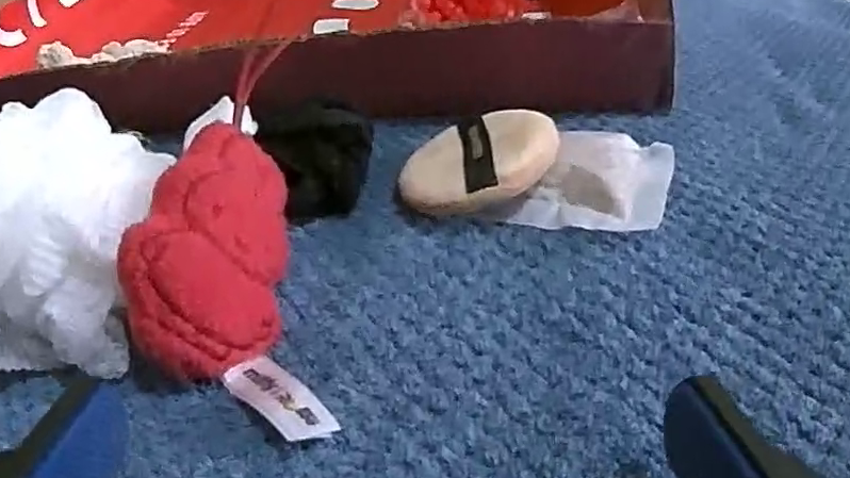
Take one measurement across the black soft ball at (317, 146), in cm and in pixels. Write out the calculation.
Physical size ≈ 3.7 cm
Edge pixels: (308, 104), (334, 217)
Apparent size = √((334 − 308)² + (217 − 104)²) = 116 px
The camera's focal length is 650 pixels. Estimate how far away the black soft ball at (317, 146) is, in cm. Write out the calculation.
Distance = focal length × physical size / apparent size = 650 × 3.7 / 116 = 20.7 cm
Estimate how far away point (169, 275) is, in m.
0.14
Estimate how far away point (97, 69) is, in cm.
25.2
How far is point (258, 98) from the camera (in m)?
0.26
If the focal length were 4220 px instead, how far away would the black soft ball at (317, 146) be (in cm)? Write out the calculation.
Distance = focal length × physical size / apparent size = 4220 × 3.7 / 116 = 134.6 cm
